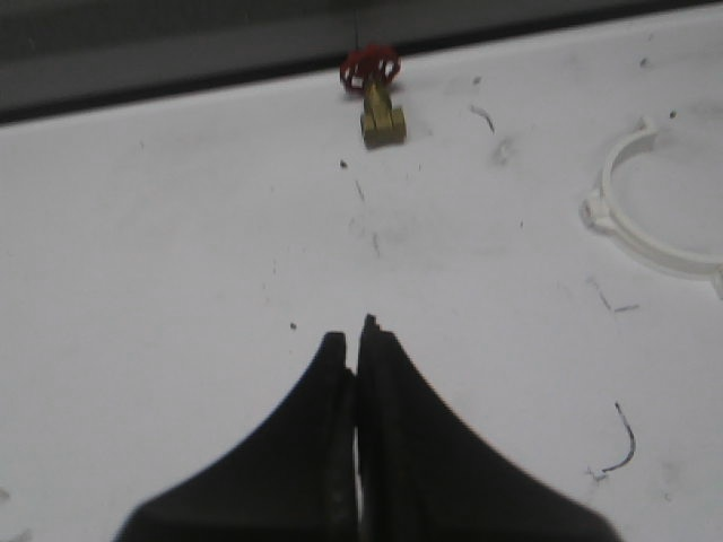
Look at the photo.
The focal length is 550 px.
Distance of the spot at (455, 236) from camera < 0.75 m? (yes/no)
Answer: yes
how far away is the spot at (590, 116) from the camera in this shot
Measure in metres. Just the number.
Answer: 0.469
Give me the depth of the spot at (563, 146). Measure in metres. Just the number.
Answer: 0.451
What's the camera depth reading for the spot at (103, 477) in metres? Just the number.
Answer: 0.322
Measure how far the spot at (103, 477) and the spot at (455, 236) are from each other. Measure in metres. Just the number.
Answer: 0.272
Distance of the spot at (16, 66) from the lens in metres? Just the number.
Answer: 0.457
